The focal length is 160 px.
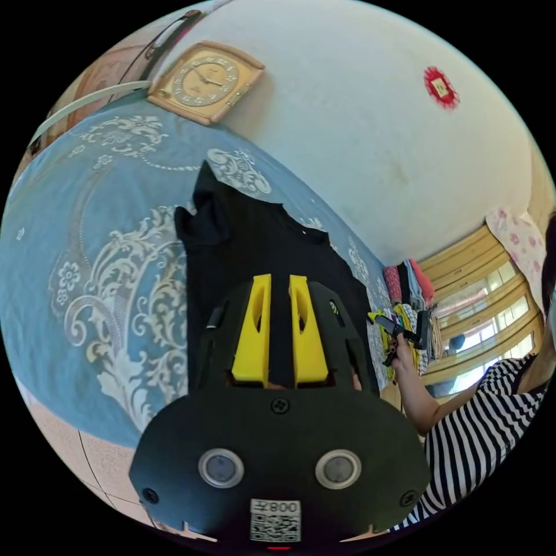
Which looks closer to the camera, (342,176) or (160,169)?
(160,169)

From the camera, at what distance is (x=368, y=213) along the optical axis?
99.4 cm

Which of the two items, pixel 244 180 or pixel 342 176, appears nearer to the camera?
pixel 244 180

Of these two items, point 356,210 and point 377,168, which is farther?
point 356,210

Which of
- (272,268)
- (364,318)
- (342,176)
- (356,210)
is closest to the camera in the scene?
(272,268)

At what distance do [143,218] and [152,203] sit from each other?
0.136 ft

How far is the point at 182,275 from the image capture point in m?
0.225

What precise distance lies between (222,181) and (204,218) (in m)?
0.180

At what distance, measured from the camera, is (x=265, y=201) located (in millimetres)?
479

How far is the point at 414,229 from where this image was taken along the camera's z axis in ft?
3.478

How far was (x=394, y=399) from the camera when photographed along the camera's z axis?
1.143 meters

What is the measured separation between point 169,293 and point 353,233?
118.5 centimetres

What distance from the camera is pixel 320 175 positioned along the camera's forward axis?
2.582 feet

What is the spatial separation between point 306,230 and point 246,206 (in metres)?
0.249

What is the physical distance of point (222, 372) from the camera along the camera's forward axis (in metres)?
0.061

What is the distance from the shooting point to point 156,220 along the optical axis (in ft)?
0.723

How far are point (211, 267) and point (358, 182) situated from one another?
3.225 feet

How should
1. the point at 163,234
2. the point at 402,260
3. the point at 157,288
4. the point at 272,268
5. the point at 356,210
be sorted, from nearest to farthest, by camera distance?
the point at 157,288
the point at 163,234
the point at 272,268
the point at 356,210
the point at 402,260

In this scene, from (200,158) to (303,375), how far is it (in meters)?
0.543

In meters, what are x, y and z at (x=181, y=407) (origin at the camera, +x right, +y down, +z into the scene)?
(-0.037, 0.046, 0.042)

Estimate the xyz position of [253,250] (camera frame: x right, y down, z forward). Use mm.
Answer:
(-59, -71, 347)

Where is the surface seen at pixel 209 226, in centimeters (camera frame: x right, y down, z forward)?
(-13.6, -10.8, 28.3)

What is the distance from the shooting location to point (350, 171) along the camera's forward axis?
2.444 feet
